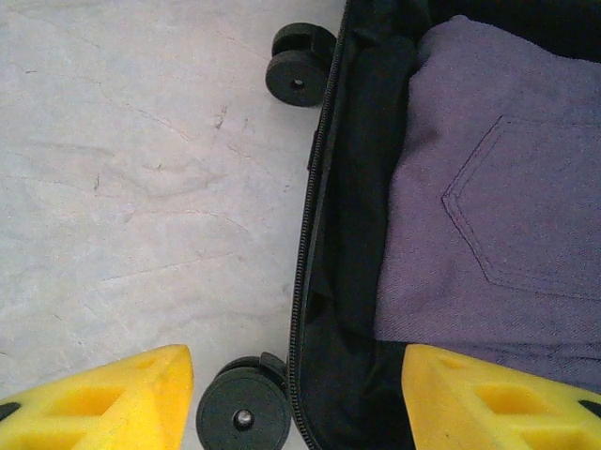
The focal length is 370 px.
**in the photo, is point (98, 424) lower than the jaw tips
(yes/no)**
yes

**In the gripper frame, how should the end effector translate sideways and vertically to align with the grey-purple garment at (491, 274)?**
right 122mm, then down 54mm

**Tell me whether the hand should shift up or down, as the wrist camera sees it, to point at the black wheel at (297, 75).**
up

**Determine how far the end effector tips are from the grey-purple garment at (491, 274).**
181mm

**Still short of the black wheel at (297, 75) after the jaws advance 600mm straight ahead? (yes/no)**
no

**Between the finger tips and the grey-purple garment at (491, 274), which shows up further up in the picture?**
the grey-purple garment at (491, 274)

